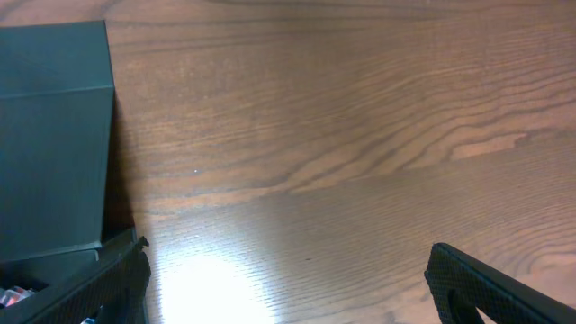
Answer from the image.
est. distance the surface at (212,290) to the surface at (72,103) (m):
0.274
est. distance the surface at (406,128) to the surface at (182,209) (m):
0.306
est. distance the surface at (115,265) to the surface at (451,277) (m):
0.093
